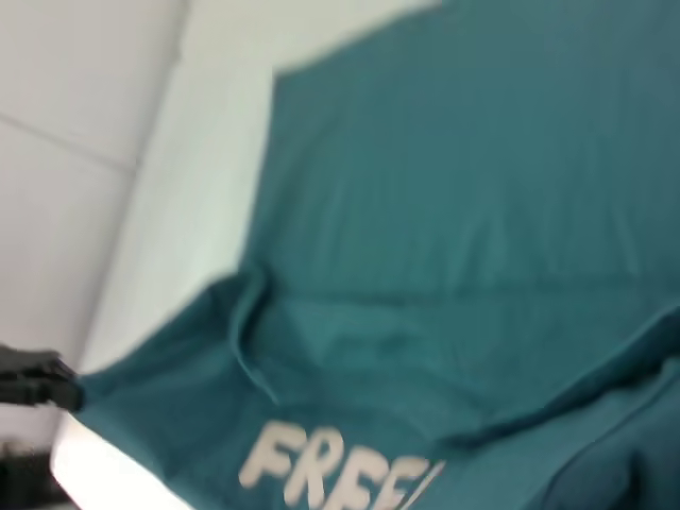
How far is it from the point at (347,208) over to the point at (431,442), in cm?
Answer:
Approx. 20.7 centimeters
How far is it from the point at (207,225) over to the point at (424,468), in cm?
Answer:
Approx. 42.5 centimeters
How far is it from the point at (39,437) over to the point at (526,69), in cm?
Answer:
Approx. 81.2 centimeters
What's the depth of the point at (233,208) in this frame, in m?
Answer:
Approx. 0.680 meters
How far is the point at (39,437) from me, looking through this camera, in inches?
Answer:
Approx. 35.3 inches
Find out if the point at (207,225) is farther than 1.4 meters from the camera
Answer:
No
